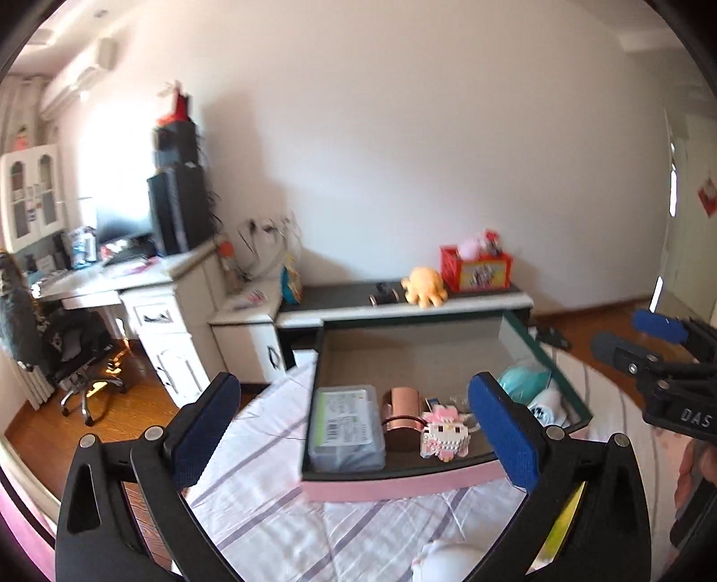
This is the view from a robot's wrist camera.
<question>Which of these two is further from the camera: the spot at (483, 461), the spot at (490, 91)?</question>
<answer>spot at (490, 91)</answer>
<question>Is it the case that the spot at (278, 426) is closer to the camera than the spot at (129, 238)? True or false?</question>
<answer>True</answer>
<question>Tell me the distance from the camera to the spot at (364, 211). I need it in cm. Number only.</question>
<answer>127.0</answer>
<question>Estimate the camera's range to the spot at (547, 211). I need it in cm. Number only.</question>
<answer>128.3</answer>
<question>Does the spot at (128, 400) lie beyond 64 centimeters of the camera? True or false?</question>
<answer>True</answer>
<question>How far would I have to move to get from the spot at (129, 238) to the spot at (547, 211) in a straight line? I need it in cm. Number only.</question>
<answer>235.8</answer>
